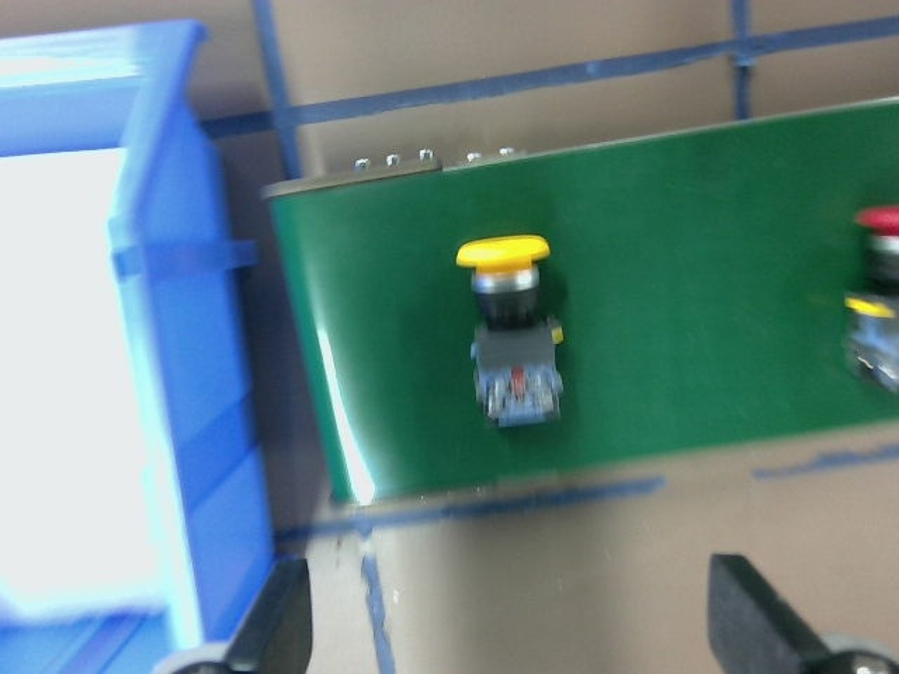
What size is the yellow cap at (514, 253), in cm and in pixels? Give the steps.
Actual size ~ 4.1 cm
Edges: (456, 259), (550, 250)
Apparent size = sqrt((550 - 456)**2 + (259 - 250)**2) = 94 px
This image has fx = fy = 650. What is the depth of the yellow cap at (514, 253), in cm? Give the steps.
Depth = focal length * actual size / apparent size = 650 * 4.1 / 94 = 28.4 cm
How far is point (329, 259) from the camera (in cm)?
29.4
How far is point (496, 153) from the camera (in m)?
0.35
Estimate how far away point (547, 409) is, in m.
0.29
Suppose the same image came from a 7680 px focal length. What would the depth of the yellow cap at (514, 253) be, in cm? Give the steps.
Depth = focal length * actual size / apparent size = 7680 * 4.1 / 94 = 335.0 cm
